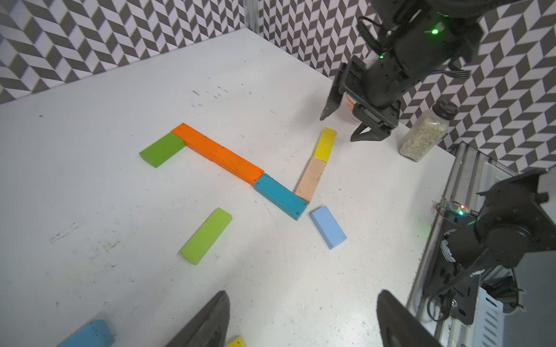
Input: how far do the fingers have to go forward to get to the spice jar seen at column 429, row 129
Measure in cm. Leave out the unit.
Output: 30.6
Input: how far do the fingers have to go forward to get to the beige wooden block seen at column 307, row 184
Measure in cm. Leave out the unit.
Output: 23.9
Input: how far do the fingers have to go forward to get to the yellow block seen at column 323, row 151
Measure in cm. Leave out the unit.
Output: 30.9
Input: To point my fingers straight at the spice jar seen at column 429, row 129, up or down in my image?
Output: up
